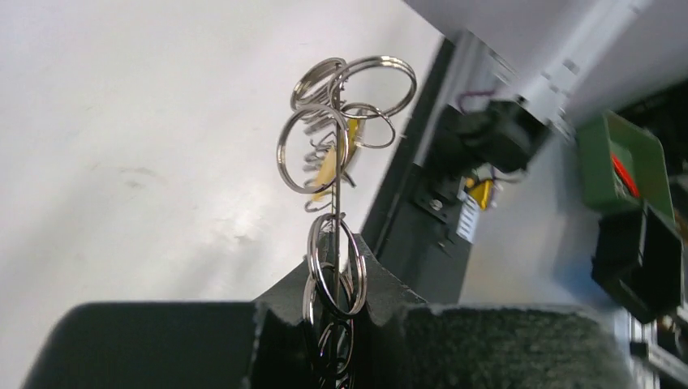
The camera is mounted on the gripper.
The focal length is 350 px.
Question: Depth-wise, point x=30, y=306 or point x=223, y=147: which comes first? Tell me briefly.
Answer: Between point x=30, y=306 and point x=223, y=147, the one closer to the camera is point x=30, y=306.

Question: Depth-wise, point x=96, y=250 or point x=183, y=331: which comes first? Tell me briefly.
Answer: Between point x=96, y=250 and point x=183, y=331, the one closer to the camera is point x=183, y=331.

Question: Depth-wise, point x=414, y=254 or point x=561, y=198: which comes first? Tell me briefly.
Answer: Between point x=414, y=254 and point x=561, y=198, the one closer to the camera is point x=414, y=254.

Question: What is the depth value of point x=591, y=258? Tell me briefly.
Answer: From the lens, point x=591, y=258 is about 626 mm away.

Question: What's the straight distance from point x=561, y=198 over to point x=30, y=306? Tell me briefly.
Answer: The segment joining point x=561, y=198 and point x=30, y=306 has a length of 739 mm.

